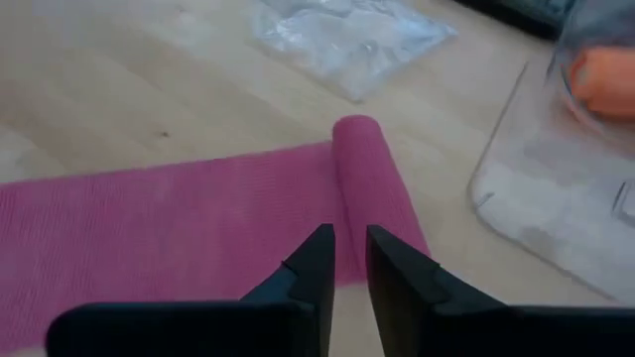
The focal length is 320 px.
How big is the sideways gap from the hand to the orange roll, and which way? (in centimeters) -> Close to 22.3 cm right.
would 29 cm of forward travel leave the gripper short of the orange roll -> No
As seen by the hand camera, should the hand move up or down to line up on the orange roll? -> Up from the camera's view.
